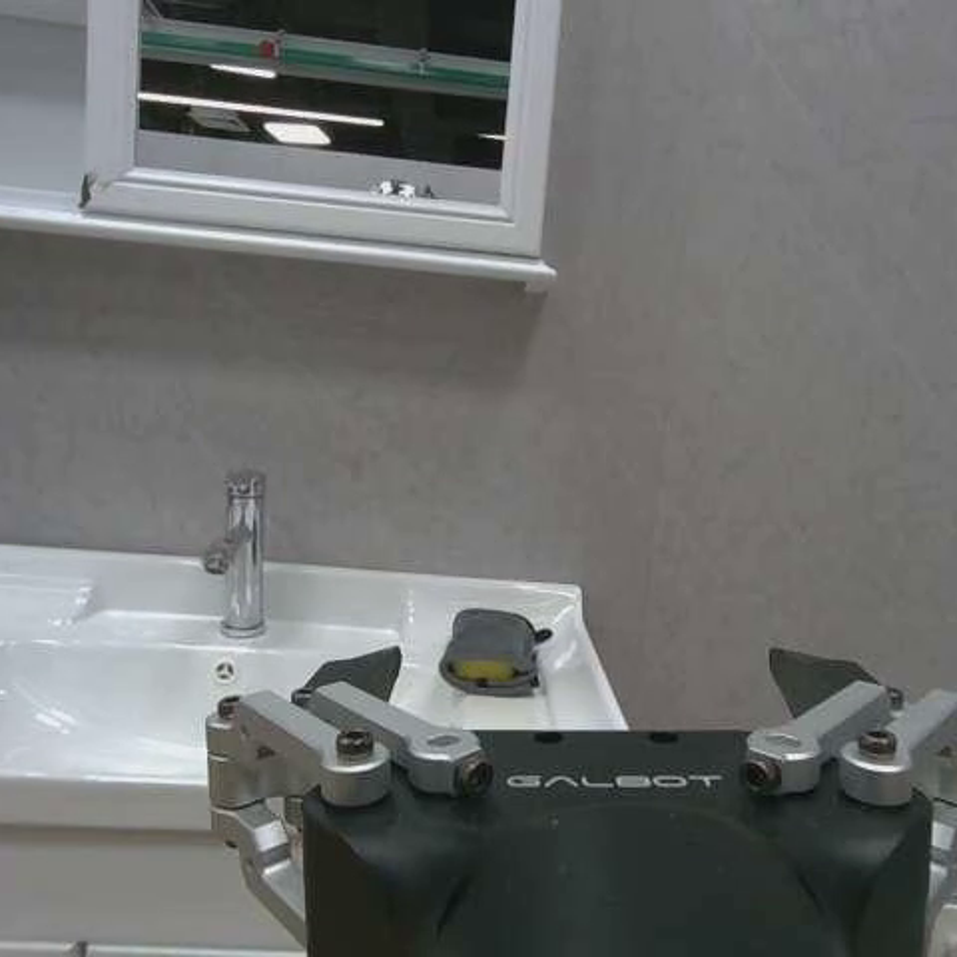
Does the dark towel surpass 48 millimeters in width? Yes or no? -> Yes
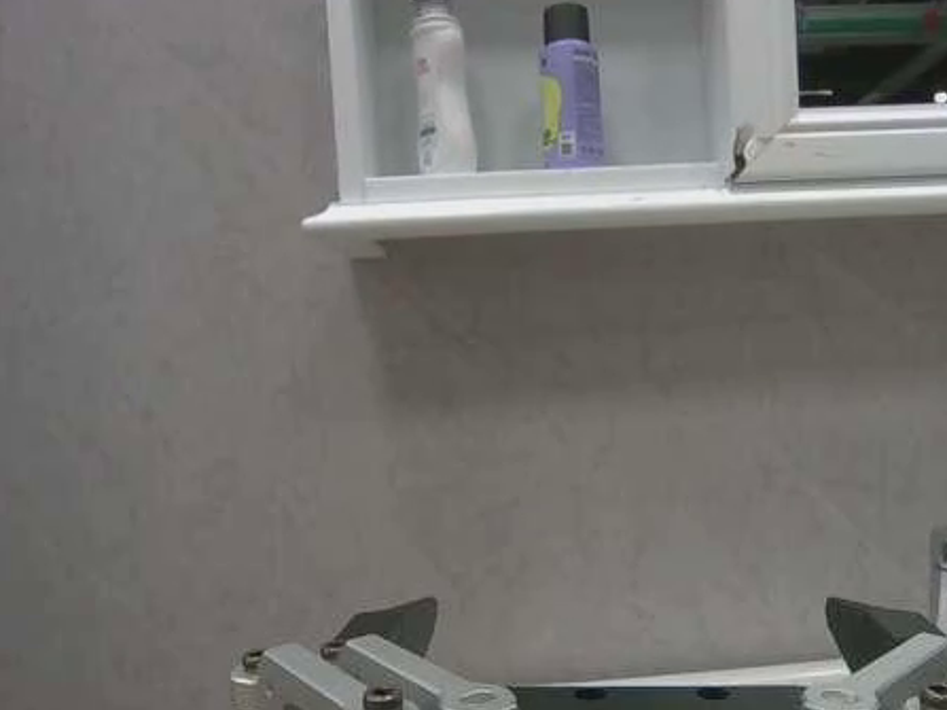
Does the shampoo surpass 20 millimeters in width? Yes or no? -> Yes
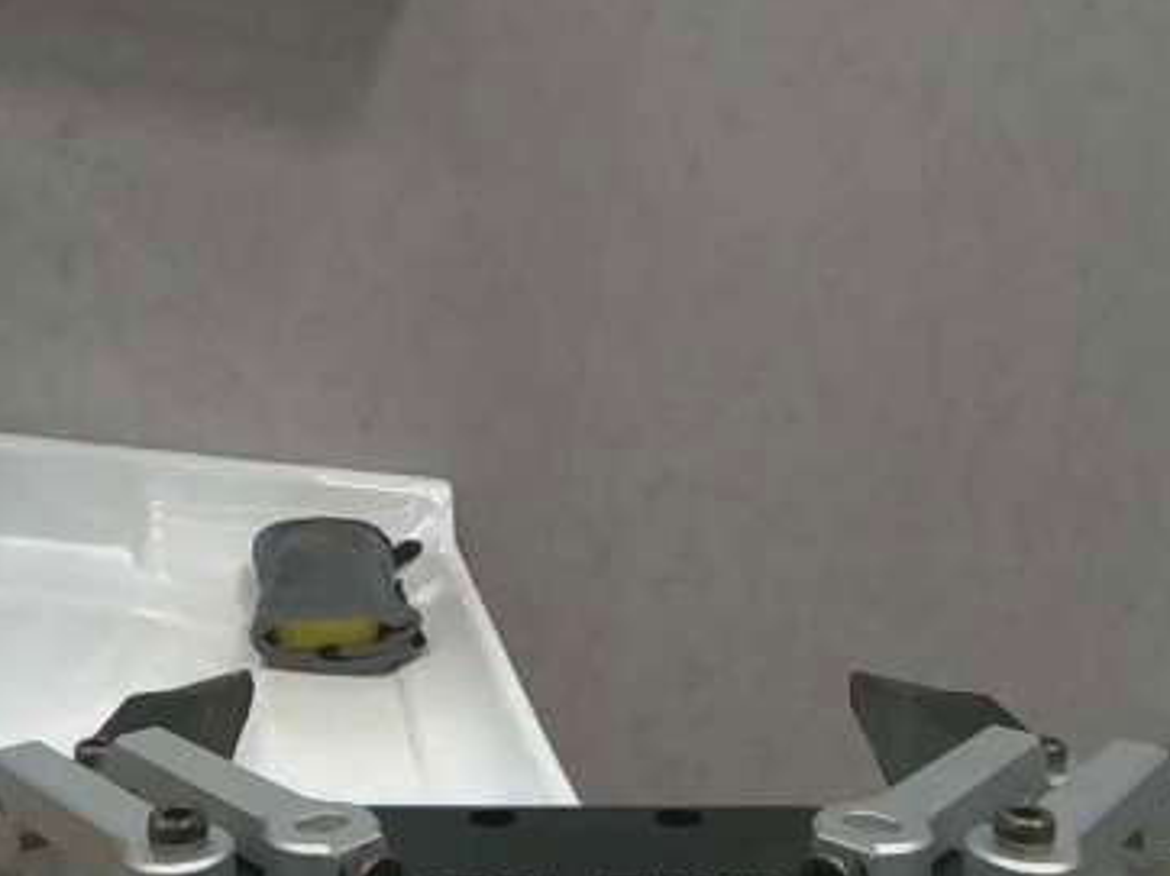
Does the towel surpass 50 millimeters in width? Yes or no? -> Yes
